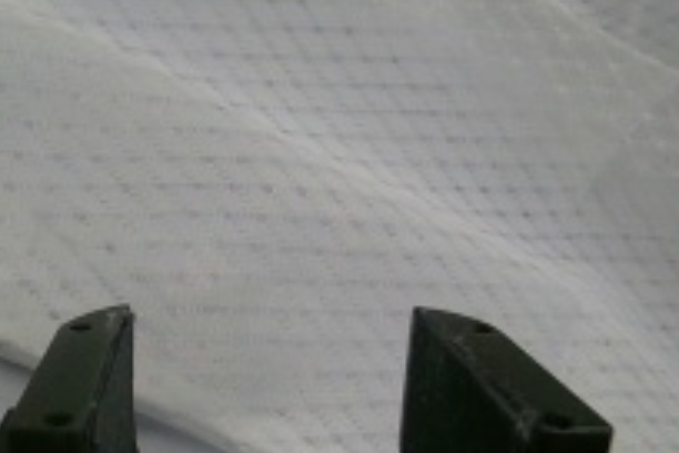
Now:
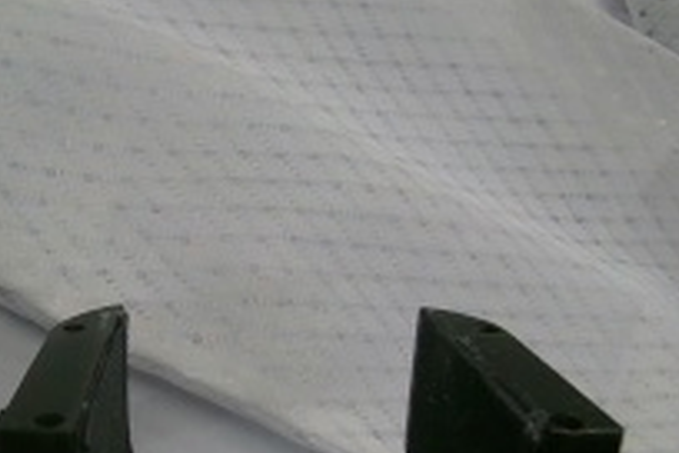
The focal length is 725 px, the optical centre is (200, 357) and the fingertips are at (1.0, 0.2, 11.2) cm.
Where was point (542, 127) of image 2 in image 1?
[488, 120]
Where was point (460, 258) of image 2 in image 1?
[396, 259]
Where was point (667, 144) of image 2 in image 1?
[617, 137]
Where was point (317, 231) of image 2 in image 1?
[247, 235]
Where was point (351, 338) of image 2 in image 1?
[284, 343]
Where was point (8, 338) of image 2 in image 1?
out of view
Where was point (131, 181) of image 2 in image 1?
[53, 189]
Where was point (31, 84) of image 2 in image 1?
out of view
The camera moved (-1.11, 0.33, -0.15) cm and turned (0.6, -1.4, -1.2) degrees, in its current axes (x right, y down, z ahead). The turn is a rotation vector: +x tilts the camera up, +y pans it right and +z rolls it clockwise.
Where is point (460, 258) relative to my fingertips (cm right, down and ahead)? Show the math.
Match in image 1: (396, 259)
Lens distortion: small
Corrected for the turn = (396, 259) rotated by (-0.6, 1.4, 1.2) degrees = (417, 270)
Disparity in x = 417 − 460 = -43 px
Pixels from centre = 417 − 200 = 217 px
Depth = (focal length × move right − pixels from centre × move ahead) ÷ disparity = (725 × (-1.11) − 217 × (-0.15)) ÷ (-43) = (-804.75 − (-32.55)) ÷ (-43) = -772.2 ÷ (-43) = 18.0 cm
Right of the camera = (x − centre x) × depth ÷ focal length = (460 − 200) × 18.0 ÷ 725 = 6.5 cm
Down from the camera = (y − centre y) × depth ÷ focal length = (258 − 357) × 18.0 ÷ 725 = -2.5 cm
From the fingertips = (right, down, depth) − fingertips = (6.5, -2.5, 18.0) − (1.0, 0.2, 11.2) = (5.5, -2.7, 6.8) cm
Would the fingertips close on that exact spot? no
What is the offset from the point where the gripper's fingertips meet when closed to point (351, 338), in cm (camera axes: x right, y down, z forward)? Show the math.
Match in image 1: (284, 343)
Lens distortion: small
Corrected for the turn = (284, 343) rotated by (-0.6, 1.4, 1.2) degrees = (302, 353)
Disparity in x = 302 − 351 = -49 px
Pixels from centre = 302 − 200 = 102 px
Depth = (focal length × move right − pixels from centre × move ahead) ÷ disparity = (725 × (-1.11) − 102 × (-0.15)) ÷ (-49) = (-804.75 − (-15.3)) ÷ (-49) = -789.45 ÷ (-49) = 16.1 cm
Right of the camera = (x − centre x) × depth ÷ focal length = (351 − 200) × 16.1 ÷ 725 = 3.4 cm
Down from the camera = (y − centre y) × depth ÷ focal length = (338 − 357) × 16.1 ÷ 725 = -0.4 cm
From the fingertips = (right, down, depth) − fingertips = (3.4, -0.4, 16.1) − (1.0, 0.2, 11.2) = (2.4, -0.6, 4.9) cm
Would the fingertips close on that exact spot? no
